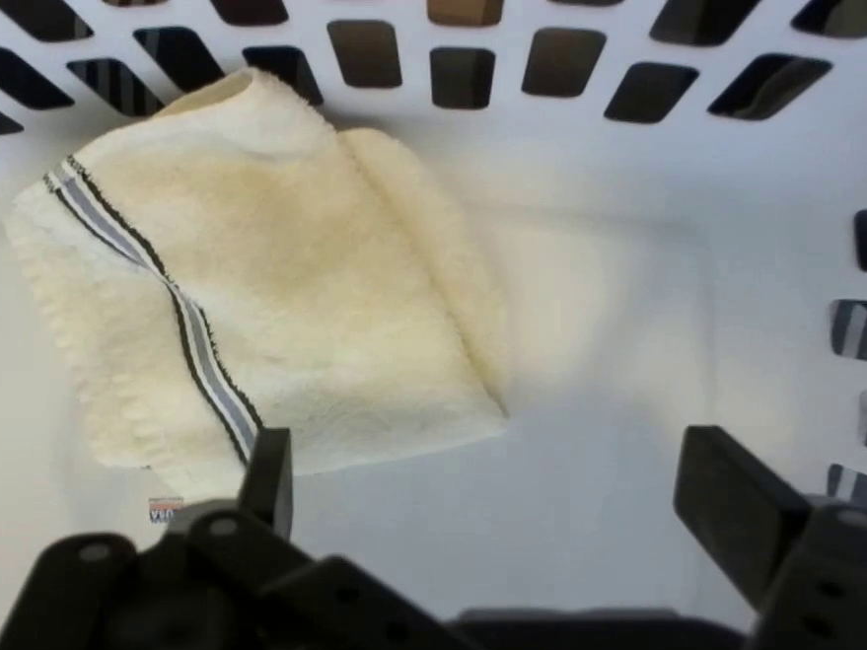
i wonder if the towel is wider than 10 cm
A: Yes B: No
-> A
